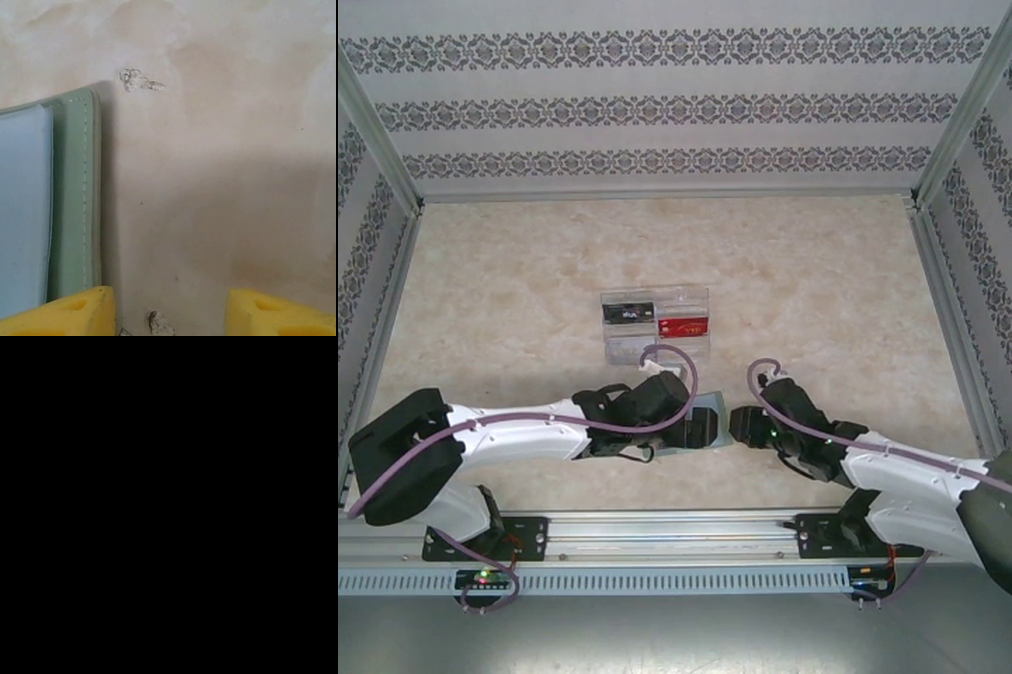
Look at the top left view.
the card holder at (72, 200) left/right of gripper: left
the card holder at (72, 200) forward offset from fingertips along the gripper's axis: 28mm
